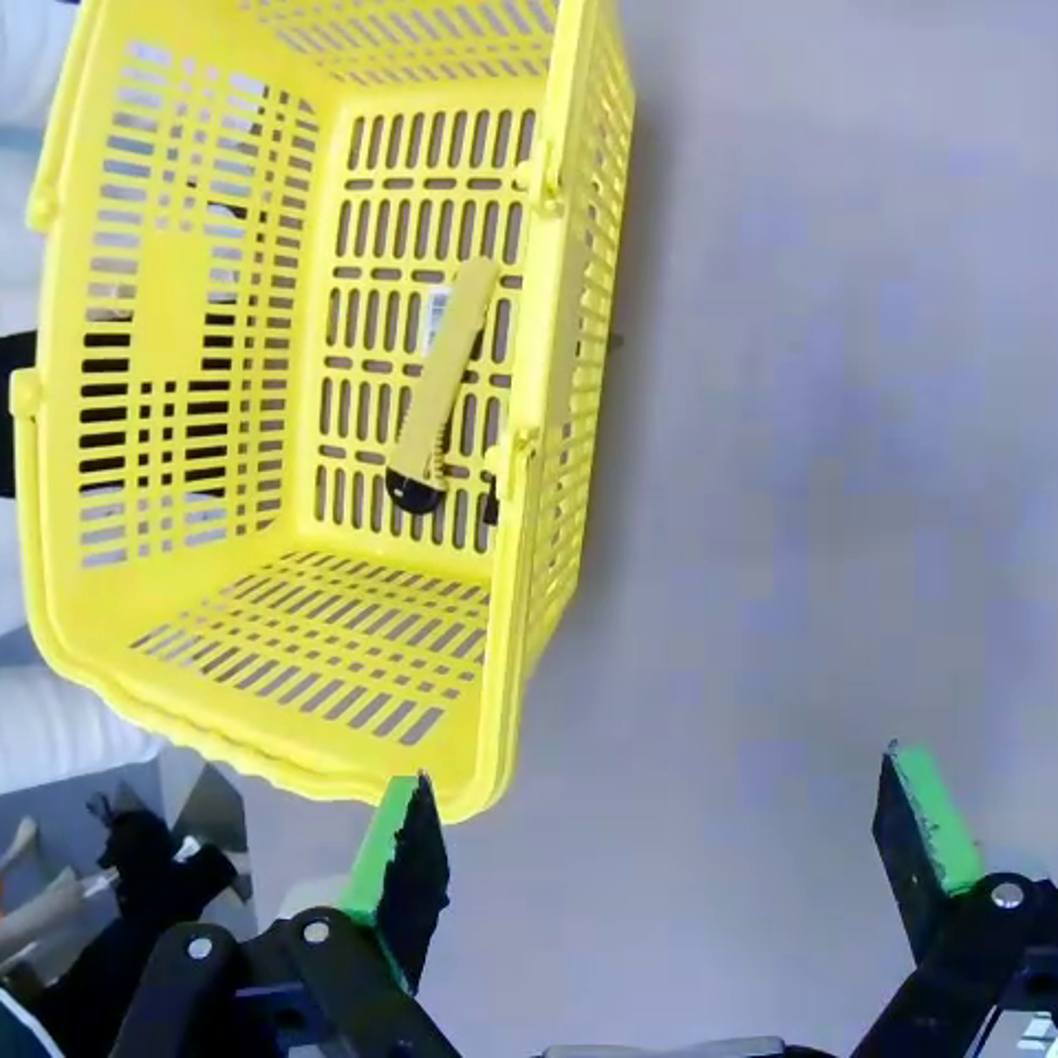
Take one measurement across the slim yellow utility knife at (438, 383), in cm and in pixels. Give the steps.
Physical size ~ 14.4 cm
Edges: (406, 510), (470, 260)
Size in pixels = sqrt((470 - 406)**2 + (510 - 260)**2) = 258 px
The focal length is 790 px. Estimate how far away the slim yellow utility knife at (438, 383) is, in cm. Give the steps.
Distance = focal length * physical size / size in pixels = 790 * 14.4 / 258 = 44.1 cm
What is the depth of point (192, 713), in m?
0.296
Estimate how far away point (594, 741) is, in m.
0.464
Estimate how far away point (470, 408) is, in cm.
43.7
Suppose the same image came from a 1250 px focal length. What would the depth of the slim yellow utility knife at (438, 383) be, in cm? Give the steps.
Distance = focal length * physical size / size in pixels = 1250 * 14.4 / 258 = 69.8 cm
